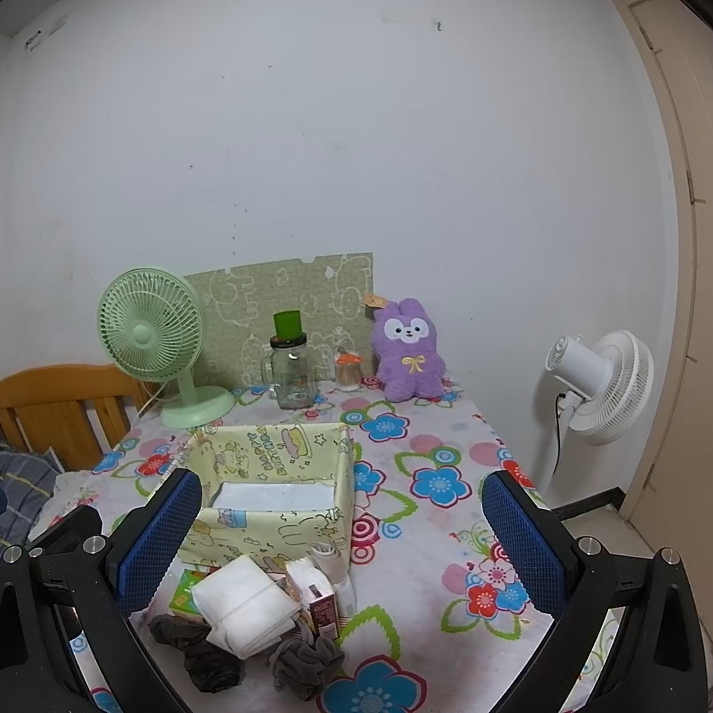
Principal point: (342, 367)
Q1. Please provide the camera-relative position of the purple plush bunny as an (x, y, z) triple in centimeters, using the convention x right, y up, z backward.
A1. [12.3, 7.4, -65.5]

